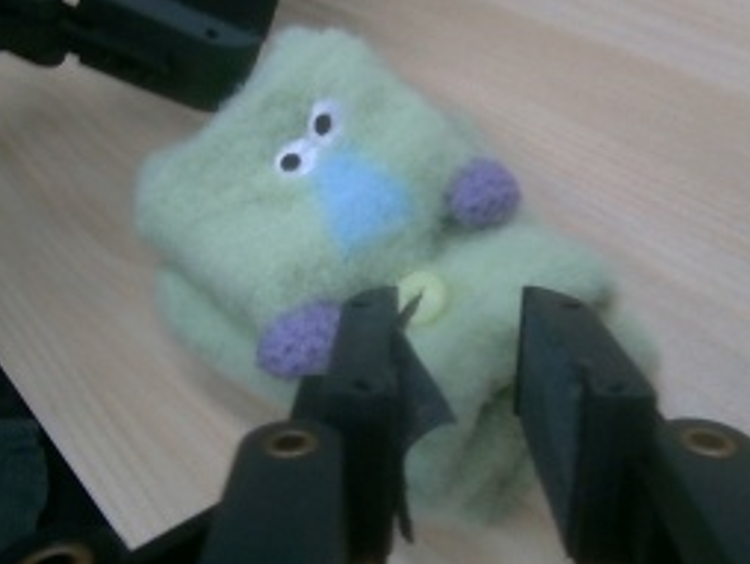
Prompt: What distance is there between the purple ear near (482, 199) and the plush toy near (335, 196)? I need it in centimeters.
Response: 3.2 centimeters.

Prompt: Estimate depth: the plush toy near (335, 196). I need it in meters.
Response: 0.139 meters.

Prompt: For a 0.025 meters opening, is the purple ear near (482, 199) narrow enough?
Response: Yes.

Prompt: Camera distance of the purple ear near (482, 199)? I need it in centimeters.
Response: 13.7 centimeters.

